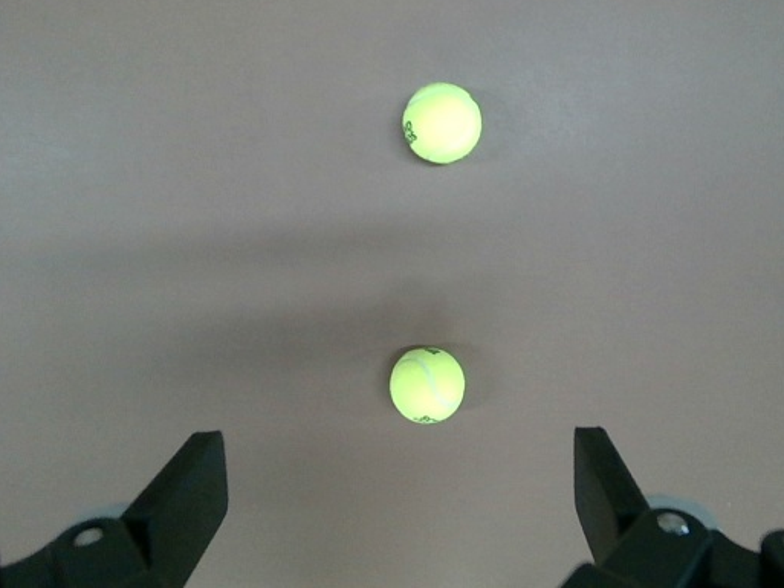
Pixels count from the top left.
* **the yellow-green tennis ball at pixel [440, 121] - width:** 0.065 meters
* **distance from camera to the yellow-green tennis ball at pixel [440, 121]:** 0.484 meters
